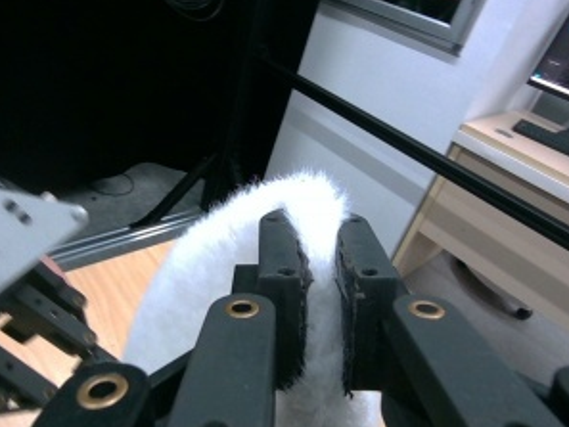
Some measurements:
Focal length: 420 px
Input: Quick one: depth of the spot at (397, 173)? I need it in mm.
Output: Depth: 1483 mm.
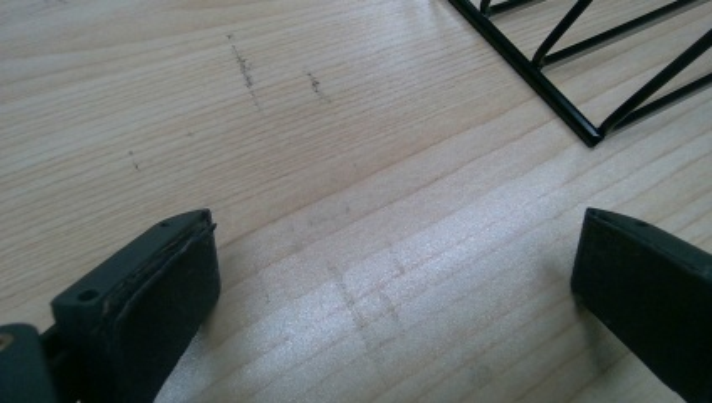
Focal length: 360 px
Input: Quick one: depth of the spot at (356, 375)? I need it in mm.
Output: Depth: 86 mm.
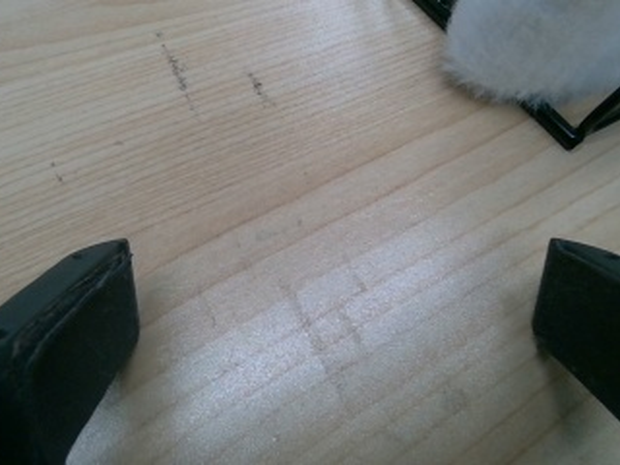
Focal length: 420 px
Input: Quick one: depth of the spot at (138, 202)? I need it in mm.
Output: Depth: 109 mm.
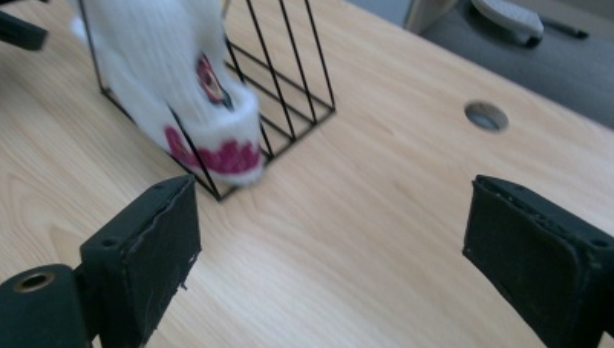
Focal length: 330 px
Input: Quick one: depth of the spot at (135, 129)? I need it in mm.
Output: Depth: 317 mm.
